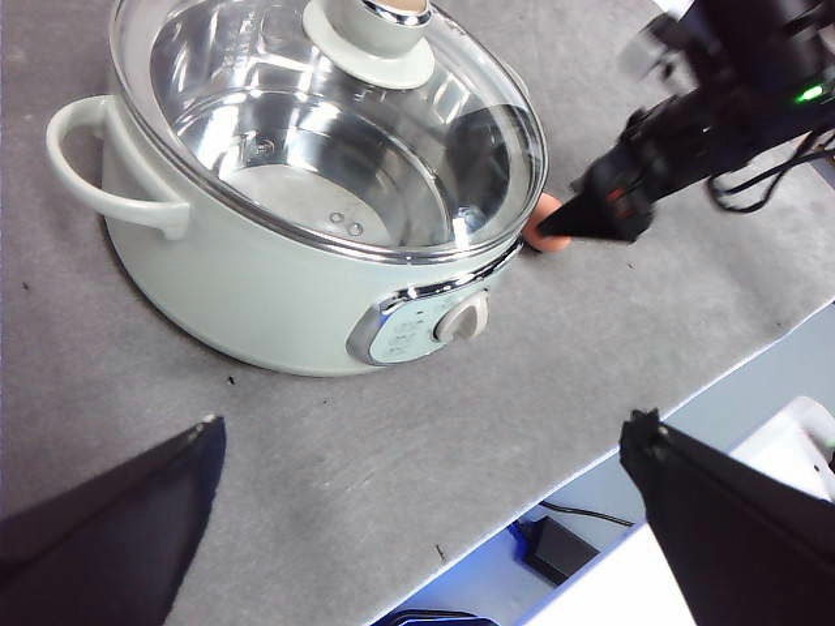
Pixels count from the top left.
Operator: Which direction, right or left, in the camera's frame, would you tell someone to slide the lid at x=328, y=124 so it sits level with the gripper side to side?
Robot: right
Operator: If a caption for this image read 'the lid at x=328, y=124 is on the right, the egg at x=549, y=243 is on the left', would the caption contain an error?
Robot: yes
